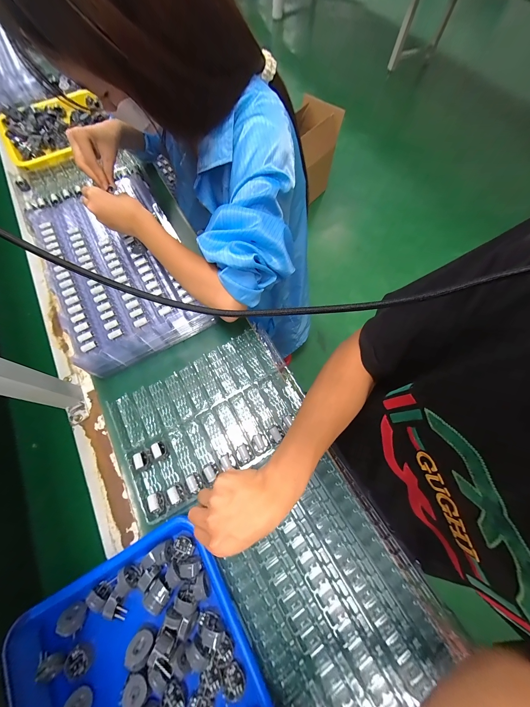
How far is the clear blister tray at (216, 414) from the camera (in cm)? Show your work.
Endpoints: (127, 468), (295, 381)
Real size ~ 31.1 cm
Size in the image = sqrt((295 - 127)**2 + (468 - 381)**2) = 189 px
Focal length ~ 240 px
Distance = focal length * real size / size in the image = 240 * 31.1 / 189 = 39.5 cm
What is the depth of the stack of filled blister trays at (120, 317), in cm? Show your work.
Endpoints: (71, 185), (150, 354)
Real size ~ 36.6 cm
Size in the image = sqrt((150 - 71)**2 + (354 - 185)**2) = 187 px
Distance = focal length * real size / size in the image = 240 * 36.6 / 187 = 47.0 cm
